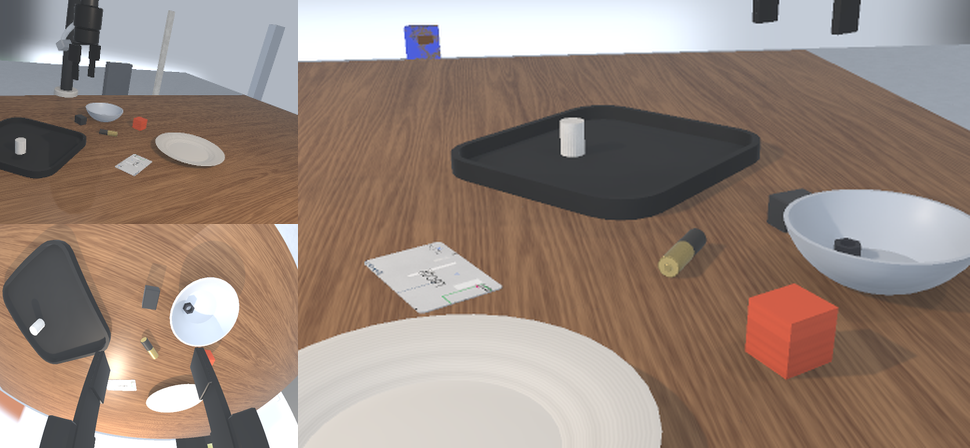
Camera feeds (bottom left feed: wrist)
The camera's distance to point [255, 267] comes out to 172 millimetres.
Measured from the camera, the closer of the card located at [121, 385] and the bowl located at [206, 313] is the bowl.
The estimated depth of the tray located at [56, 305] from the camera is 200 millimetres.
Relative to the camera, the block located at [150, 297] sits at a depth of 185 millimetres.
